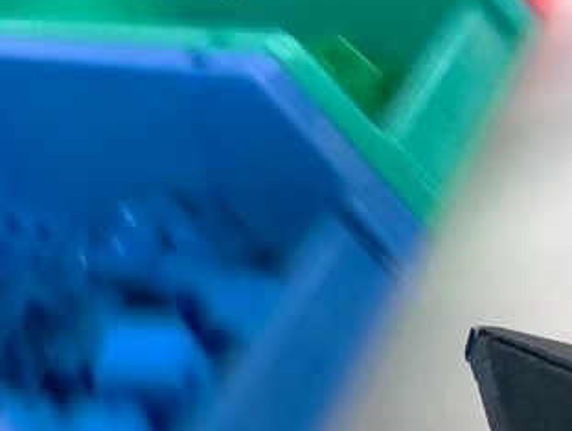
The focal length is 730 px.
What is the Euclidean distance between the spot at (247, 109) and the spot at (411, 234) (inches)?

2.1 in

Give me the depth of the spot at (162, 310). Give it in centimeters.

19.9 cm

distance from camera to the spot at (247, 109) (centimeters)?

19.3 cm

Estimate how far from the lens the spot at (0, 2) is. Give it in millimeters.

277 mm

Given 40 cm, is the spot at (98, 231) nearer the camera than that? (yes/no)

Yes

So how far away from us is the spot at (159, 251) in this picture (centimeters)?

21.3 cm

